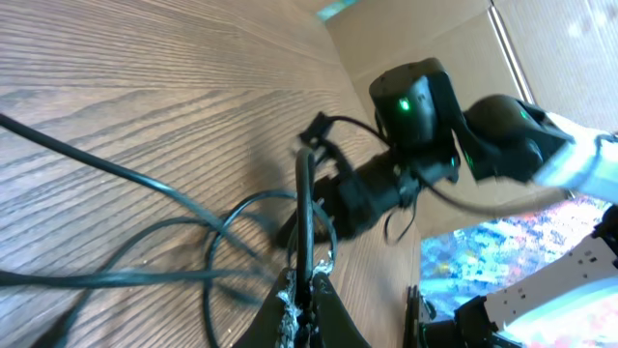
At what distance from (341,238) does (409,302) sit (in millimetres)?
442

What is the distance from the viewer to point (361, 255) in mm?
537

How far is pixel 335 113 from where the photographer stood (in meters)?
0.725

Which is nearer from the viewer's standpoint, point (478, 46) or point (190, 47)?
point (190, 47)

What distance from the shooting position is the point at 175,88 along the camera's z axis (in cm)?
29.1

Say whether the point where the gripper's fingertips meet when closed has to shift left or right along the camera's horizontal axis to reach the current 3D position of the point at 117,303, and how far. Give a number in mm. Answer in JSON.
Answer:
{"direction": "left", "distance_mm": 111}

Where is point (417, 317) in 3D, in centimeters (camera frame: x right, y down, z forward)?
(20.7, 27.3, 59.8)

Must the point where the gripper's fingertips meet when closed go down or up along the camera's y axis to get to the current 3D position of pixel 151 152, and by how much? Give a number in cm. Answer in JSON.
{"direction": "up", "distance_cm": 5.1}

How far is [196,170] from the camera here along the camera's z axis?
0.901ft

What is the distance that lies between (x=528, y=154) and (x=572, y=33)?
0.874m

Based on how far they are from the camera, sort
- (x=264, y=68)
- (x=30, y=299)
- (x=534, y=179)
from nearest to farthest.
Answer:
(x=30, y=299)
(x=534, y=179)
(x=264, y=68)

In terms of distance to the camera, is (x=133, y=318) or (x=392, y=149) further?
(x=392, y=149)

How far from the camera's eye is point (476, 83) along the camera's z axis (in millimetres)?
947

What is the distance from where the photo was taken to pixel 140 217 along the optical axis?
0.212 m

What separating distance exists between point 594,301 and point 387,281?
0.984 ft

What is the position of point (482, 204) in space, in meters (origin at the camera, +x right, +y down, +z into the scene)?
(0.556, 0.095, 1.005)

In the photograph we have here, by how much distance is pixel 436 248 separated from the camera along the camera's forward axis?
3.584 ft

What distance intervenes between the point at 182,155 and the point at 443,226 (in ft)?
3.258

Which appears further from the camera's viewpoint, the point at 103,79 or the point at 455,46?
the point at 455,46

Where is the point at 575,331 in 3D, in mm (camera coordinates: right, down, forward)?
(751, 442, 880)

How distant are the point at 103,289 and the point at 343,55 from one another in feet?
3.333

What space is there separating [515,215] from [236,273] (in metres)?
1.007

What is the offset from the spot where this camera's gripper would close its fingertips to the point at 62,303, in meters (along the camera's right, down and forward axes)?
(-0.125, 0.032, 0.063)

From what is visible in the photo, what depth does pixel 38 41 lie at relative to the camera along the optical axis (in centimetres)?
19.7

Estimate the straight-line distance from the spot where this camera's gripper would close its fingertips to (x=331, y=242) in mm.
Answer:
218

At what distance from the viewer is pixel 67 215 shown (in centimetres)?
17.4

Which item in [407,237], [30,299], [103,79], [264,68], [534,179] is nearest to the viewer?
[30,299]
